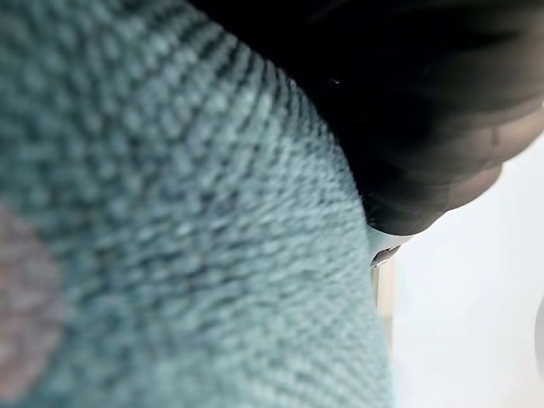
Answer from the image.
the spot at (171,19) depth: 1.7 in
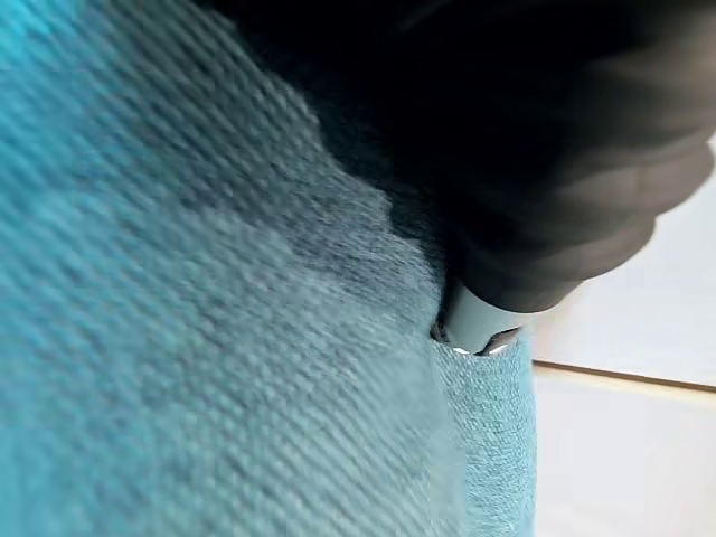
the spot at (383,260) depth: 2.7 in
